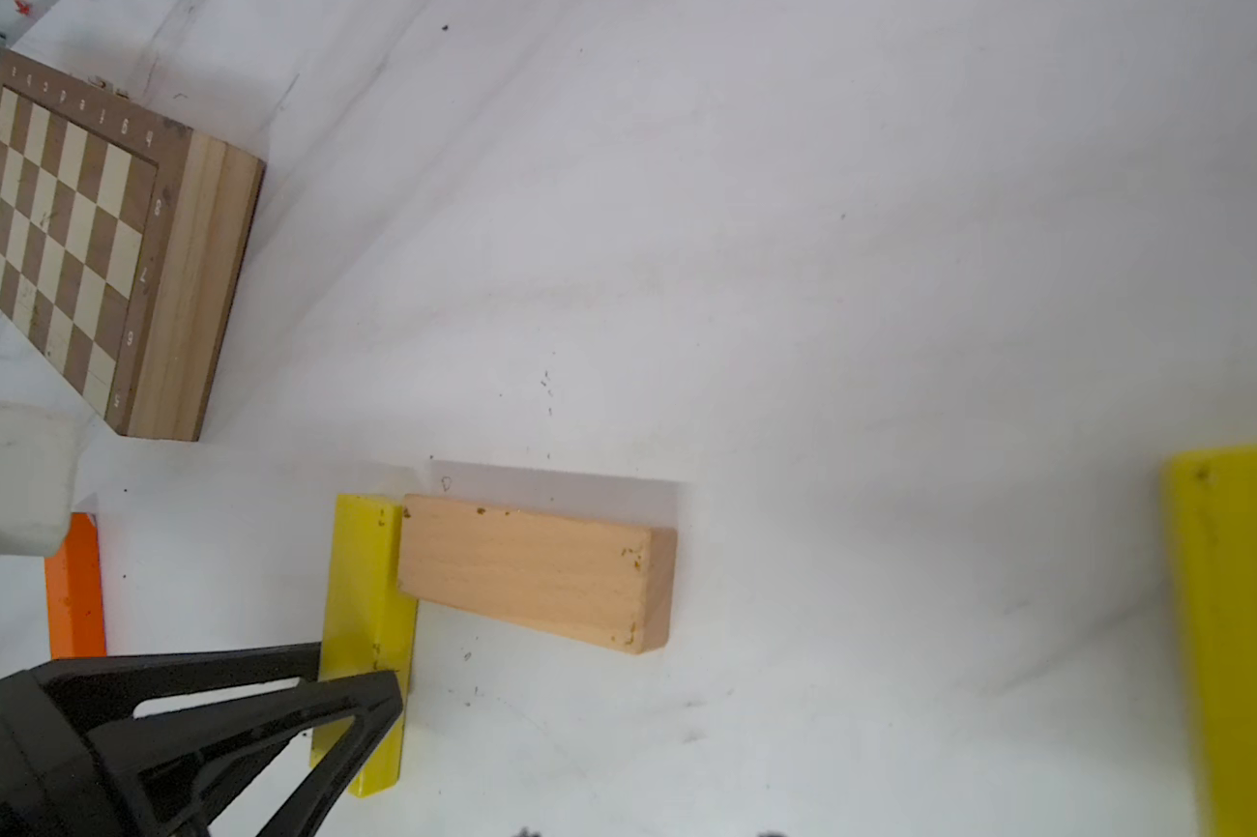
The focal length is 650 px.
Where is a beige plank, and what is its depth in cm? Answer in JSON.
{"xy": [570, 577], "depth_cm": 16.6}
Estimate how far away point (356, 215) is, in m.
0.24
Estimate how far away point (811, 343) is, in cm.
15.1
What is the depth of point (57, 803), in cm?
13.7
